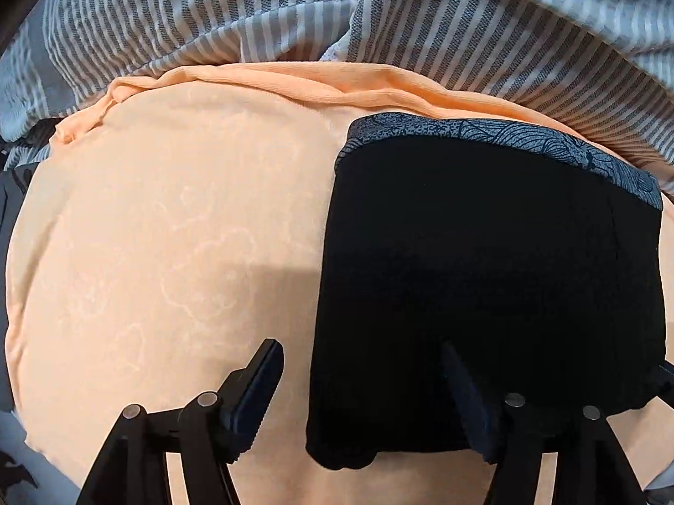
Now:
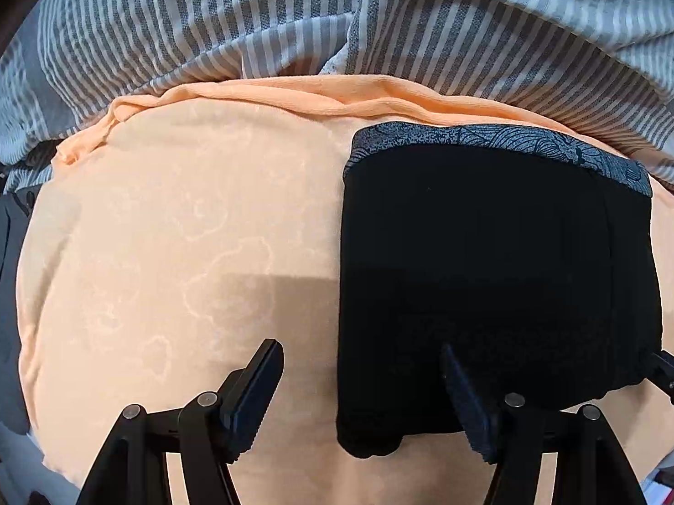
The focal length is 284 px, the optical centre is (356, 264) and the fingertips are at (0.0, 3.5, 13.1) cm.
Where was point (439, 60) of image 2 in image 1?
[447, 53]
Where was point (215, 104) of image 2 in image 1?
[211, 87]
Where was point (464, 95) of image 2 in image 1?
[471, 91]
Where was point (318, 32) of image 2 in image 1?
[320, 17]
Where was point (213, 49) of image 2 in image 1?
[212, 32]
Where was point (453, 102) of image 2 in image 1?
[459, 97]
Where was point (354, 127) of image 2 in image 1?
[351, 117]
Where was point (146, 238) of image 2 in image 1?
[132, 223]
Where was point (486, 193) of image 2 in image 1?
[490, 193]
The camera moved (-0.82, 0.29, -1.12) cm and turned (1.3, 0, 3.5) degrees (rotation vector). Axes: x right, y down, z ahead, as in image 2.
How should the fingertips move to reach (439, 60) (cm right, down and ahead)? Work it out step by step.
Same point in image 1: (447, 53)
Lens distortion: too large to triangulate
Depth by eye ≈ 19.4 cm
Right of the camera ≈ 7.3 cm
Down from the camera ≈ -18.1 cm
Offset = (right, down, depth) − fingertips = (7.3, -18.1, 19.4) − (0.0, 3.5, 13.1) = (7.3, -21.6, 6.3) cm
If I closed now, would that point be between the fingertips? no
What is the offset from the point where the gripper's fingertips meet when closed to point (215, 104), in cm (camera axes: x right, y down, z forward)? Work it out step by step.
Same point in image 1: (211, 87)
Lens distortion: too large to triangulate
Depth by eye ≈ 20.1 cm
Right of the camera ≈ -12.7 cm
Down from the camera ≈ -14.4 cm
Offset = (right, down, depth) − fingertips = (-12.7, -14.4, 20.1) − (0.0, 3.5, 13.1) = (-12.7, -17.9, 7.0) cm
If I closed now, would that point be between the fingertips? no
